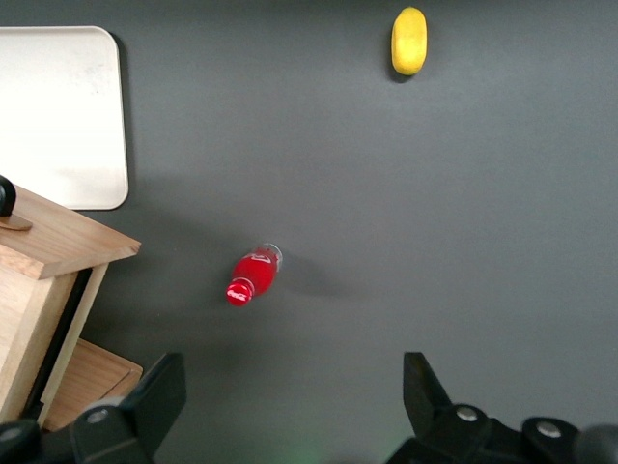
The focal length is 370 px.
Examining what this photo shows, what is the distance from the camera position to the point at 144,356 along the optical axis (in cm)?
63.0

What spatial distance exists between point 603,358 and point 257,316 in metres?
0.585

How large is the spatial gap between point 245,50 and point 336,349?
1.622 ft

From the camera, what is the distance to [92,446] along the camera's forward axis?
8.7 cm

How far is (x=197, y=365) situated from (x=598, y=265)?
682 mm

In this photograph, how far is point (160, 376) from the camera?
123 mm

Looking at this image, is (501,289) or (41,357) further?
(501,289)

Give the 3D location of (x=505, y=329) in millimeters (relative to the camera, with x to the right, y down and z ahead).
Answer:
(319, 160, 614)

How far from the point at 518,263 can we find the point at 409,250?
17.7cm

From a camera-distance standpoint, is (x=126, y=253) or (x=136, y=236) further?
(x=136, y=236)

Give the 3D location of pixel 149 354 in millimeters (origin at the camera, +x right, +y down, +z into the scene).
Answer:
(-280, 207, 630)

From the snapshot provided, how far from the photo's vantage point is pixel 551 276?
600 mm

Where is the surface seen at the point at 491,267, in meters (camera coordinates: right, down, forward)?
(0.287, 0.056, 0.599)

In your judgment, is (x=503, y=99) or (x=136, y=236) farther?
(x=136, y=236)

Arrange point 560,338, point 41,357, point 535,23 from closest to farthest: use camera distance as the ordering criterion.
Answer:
point 41,357
point 535,23
point 560,338

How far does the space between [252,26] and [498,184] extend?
0.447m

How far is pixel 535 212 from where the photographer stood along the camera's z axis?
0.585 m

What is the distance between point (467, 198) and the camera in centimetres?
58.4

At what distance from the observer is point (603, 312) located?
0.608 metres

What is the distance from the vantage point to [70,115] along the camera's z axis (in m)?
0.574

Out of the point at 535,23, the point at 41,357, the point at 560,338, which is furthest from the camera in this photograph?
the point at 560,338

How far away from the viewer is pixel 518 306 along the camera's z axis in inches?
23.93

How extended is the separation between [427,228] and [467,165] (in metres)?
0.115
